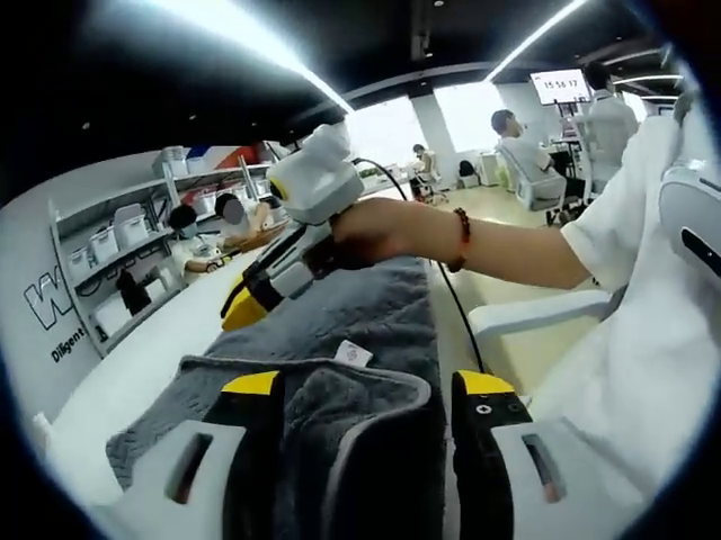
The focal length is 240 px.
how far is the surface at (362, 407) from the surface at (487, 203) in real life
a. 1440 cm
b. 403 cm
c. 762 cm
b. 403 cm
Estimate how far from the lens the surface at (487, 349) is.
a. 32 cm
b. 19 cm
a. 32 cm
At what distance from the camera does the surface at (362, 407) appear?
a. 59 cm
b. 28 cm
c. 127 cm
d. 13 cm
d. 13 cm
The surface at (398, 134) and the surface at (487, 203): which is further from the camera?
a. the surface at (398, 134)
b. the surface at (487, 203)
a. the surface at (398, 134)
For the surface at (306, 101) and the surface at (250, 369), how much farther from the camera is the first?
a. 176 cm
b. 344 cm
b. 344 cm
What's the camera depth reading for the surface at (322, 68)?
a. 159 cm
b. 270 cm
b. 270 cm
